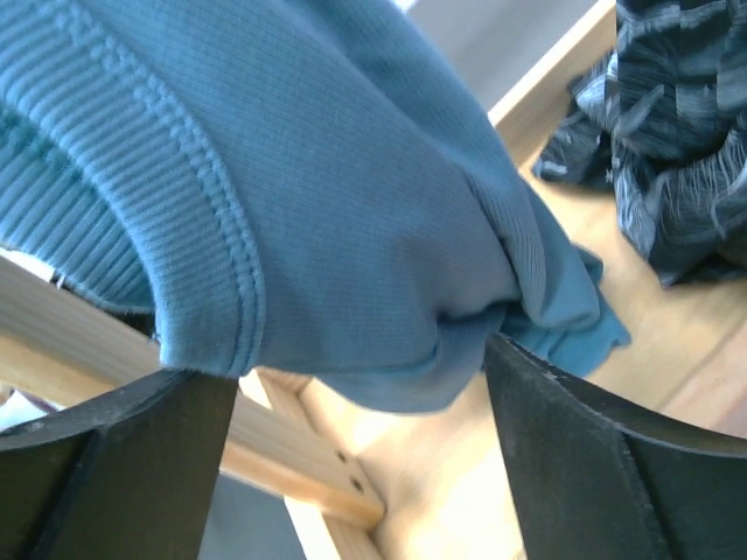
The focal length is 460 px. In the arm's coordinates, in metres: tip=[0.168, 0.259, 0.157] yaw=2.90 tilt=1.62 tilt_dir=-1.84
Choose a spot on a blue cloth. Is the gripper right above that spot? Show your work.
Blue cloth: pixel (273, 174)
Going straight down, the gripper lands at: (508, 478)
Error right in the image: about 0.022 m, ignoring height (the point only appears left of the landing spot because of the viewpoint)
Error up in the image: about -0.007 m, ignoring height (the point only appears above the landing spot because of the viewpoint)
Image right, in the arm's axes = (cos(yaw), sin(yaw)) = (cos(2.90), sin(2.90)) = (-0.971, 0.239)
Image up, in the arm's axes = (-sin(yaw), cos(yaw)) = (-0.239, -0.971)
Move = error right * image right + error up * image up = 0.022 * (-0.971, 0.239) + (-0.007) * (-0.239, -0.971) = (-0.020, 0.012) m
New position = tip + move = (0.168, 0.259) + (-0.020, 0.012) = (0.148, 0.271) m
Distance to move = sqrt((-0.020)^2 + 0.012^2) = 0.023 m
Lined up (within 0.02 m)? 0.023 >= 0.02, so no
